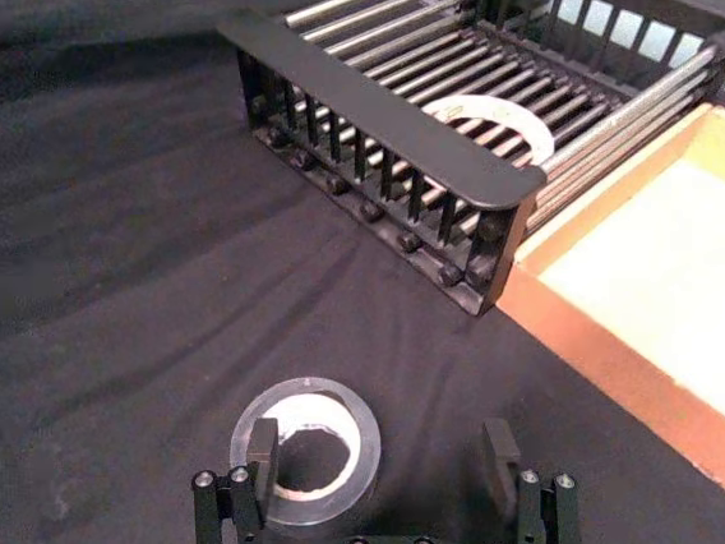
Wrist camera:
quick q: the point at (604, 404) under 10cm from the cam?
No

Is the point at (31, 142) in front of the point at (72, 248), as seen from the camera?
No

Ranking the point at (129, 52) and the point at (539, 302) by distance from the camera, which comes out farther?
The point at (129, 52)

